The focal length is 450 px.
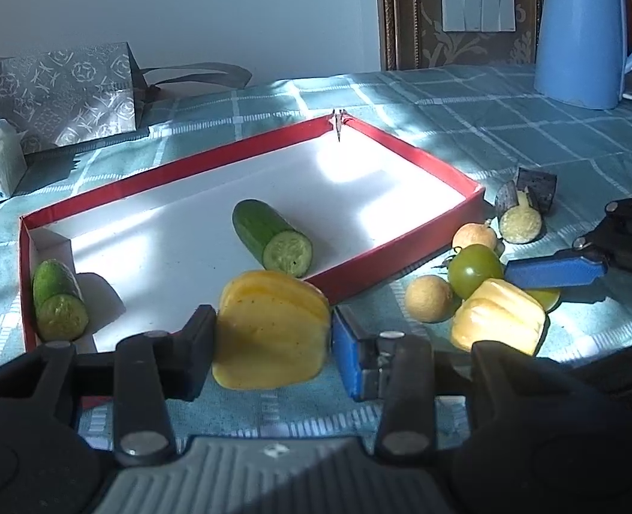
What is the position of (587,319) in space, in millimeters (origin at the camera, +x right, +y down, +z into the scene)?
(171, 43, 241)

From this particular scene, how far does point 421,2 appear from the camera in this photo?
71.0cm

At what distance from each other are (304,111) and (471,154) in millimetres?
226

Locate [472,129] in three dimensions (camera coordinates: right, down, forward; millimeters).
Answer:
(185, -144, 486)

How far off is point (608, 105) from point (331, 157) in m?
0.47

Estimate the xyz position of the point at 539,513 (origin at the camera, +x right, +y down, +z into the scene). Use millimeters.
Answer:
(31, 35, 48)

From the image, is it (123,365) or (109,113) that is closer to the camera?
(123,365)

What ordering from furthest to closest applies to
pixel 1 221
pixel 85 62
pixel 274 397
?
pixel 85 62 → pixel 1 221 → pixel 274 397

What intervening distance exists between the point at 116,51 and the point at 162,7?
12.05 inches

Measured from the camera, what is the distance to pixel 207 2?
705mm

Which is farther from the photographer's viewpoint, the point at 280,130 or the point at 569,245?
the point at 280,130

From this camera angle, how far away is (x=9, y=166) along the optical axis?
1.350 feet

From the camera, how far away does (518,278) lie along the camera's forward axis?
0.23 m

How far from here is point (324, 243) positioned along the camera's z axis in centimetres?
31.8

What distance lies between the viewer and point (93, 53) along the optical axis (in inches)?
18.05

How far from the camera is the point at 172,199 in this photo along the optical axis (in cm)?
36.7

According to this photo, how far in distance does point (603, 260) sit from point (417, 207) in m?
0.18

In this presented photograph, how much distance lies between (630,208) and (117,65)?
1.784ft

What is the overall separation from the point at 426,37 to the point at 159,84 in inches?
19.54

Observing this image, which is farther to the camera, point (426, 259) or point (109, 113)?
point (109, 113)

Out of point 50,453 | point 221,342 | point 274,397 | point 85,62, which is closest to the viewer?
point 50,453

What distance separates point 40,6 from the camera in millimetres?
624

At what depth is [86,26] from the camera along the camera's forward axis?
673mm
